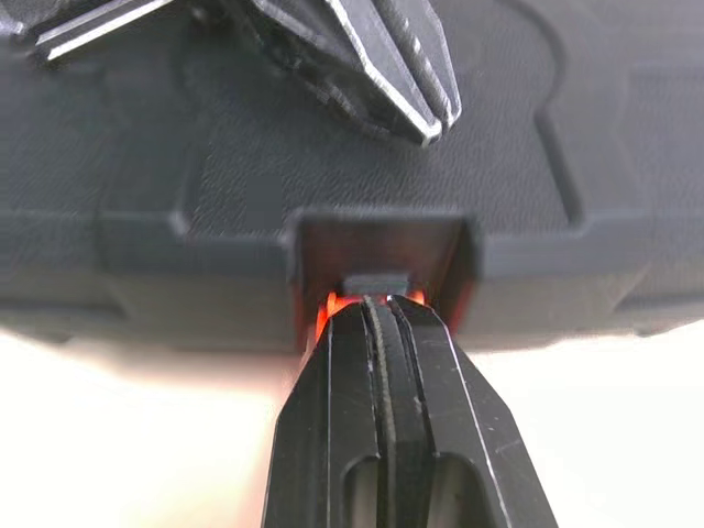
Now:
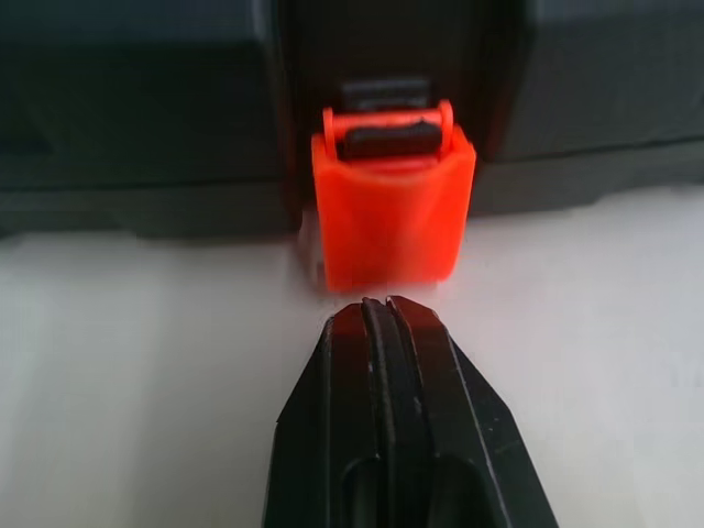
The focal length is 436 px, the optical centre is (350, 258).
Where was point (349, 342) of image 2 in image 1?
on the gripper
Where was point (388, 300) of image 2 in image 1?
on the gripper
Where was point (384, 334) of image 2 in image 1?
on the gripper
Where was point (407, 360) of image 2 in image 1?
on the gripper
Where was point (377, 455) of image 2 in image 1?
on the gripper
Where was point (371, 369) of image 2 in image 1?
on the gripper
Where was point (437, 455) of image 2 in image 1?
on the gripper
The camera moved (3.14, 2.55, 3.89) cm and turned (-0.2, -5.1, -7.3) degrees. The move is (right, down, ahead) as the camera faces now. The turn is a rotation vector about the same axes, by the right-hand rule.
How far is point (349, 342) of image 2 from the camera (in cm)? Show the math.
Same point in image 1: it moves with the camera, so can't triangulate
Depth by eye ≈ 7.0 cm
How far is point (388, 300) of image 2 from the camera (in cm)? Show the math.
Same point in image 1: it moves with the camera, so can't triangulate
Depth by eye ≈ 8.4 cm
